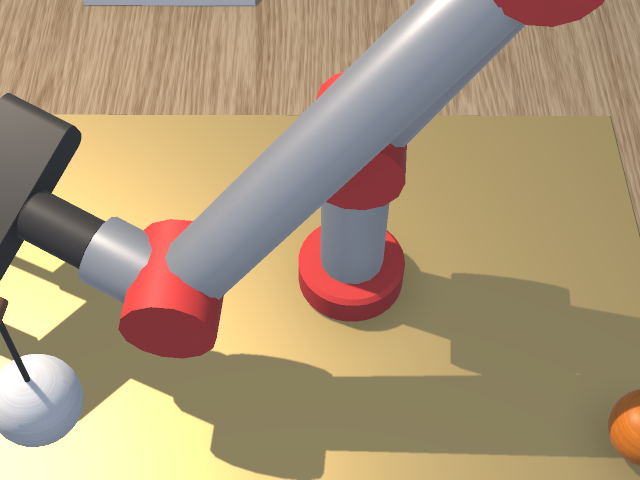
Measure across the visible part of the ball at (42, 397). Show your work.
Real size: about 5.4 cm
Opposite edges: (42, 354), (42, 445)
Apparent size = 445 - 354 = 91 px
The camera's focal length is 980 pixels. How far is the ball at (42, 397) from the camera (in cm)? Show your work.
Depth = focal length * real size / apparent size = 980 * 5.4 / 91 = 58.2 cm
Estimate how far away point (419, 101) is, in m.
0.64
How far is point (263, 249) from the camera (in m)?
0.71
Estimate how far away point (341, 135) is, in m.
0.65
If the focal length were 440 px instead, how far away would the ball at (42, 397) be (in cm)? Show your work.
Depth = focal length * real size / apparent size = 440 * 5.4 / 91 = 26.1 cm
